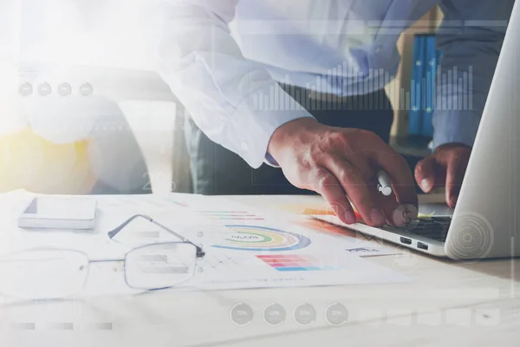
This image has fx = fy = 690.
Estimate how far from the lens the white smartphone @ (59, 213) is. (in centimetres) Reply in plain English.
Roughly 99.8cm.

